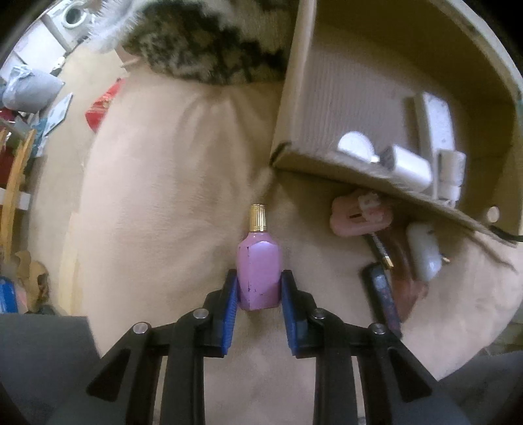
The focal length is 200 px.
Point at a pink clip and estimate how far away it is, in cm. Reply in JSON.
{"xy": [360, 217], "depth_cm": 13.3}
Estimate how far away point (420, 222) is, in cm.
13.2
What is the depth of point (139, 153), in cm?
14.3
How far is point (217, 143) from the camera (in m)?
0.14
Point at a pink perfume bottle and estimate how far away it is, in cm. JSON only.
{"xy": [259, 271], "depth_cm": 10.8}
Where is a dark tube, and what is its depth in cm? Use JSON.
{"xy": [382, 294], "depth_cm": 13.2}
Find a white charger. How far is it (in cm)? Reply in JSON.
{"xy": [425, 252], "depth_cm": 12.4}
